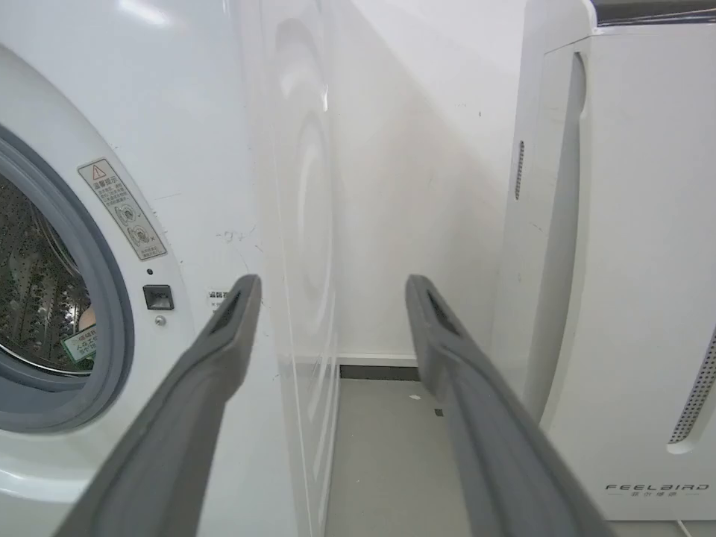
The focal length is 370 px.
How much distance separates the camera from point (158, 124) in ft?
0.73

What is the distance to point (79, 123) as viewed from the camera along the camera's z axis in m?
0.24

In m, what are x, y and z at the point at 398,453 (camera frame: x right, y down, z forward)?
(0.078, 0.360, 0.725)

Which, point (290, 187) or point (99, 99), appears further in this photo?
point (290, 187)

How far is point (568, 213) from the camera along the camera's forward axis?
43.5 cm

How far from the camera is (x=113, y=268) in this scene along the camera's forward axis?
28.6 centimetres

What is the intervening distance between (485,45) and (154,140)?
64.5 centimetres

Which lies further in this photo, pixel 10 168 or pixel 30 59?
pixel 10 168

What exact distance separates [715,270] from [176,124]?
0.54 m

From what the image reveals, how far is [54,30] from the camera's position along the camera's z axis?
20.4cm

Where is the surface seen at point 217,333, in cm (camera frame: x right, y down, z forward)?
(-3.3, 1.5, 8.5)

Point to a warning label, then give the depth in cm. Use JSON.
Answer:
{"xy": [122, 208], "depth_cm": 26.4}

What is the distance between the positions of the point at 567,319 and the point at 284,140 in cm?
41.3

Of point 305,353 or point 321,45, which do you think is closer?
point 305,353

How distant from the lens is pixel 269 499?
34.9 cm

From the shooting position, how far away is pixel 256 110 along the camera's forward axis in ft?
0.76

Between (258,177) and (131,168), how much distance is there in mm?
87

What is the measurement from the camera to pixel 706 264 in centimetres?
40.5

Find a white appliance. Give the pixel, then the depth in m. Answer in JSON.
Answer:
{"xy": [634, 261], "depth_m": 0.411}
